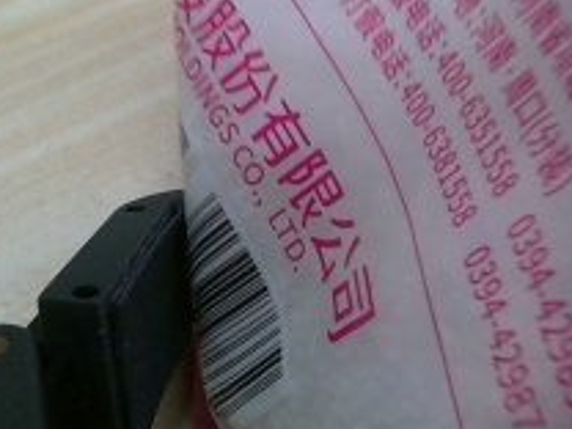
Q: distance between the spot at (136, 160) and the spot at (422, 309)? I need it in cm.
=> 8.5 cm
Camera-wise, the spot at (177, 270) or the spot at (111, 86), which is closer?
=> the spot at (177, 270)
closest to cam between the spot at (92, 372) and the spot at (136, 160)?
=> the spot at (92, 372)
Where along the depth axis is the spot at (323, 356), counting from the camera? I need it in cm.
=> 7.2 cm
